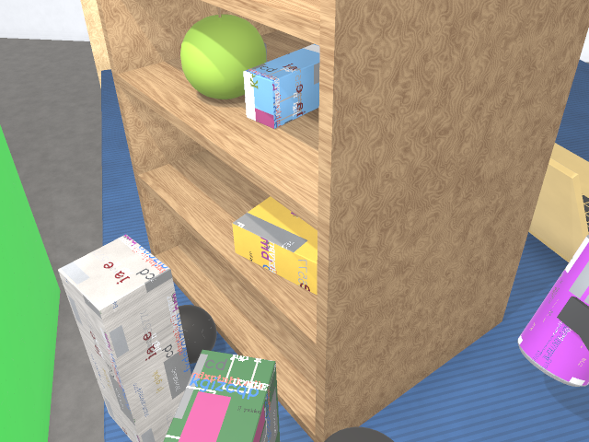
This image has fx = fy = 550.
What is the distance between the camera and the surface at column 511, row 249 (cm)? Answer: Approx. 59.7cm.
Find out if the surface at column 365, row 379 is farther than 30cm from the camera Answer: Yes.
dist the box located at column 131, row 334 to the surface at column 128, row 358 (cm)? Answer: Approx. 2.5cm.
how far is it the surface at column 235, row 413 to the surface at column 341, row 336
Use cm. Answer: Approx. 11.2cm.
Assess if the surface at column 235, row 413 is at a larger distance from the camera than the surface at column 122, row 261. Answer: No.
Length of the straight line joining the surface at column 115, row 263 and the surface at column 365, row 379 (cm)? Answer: Approx. 25.6cm.
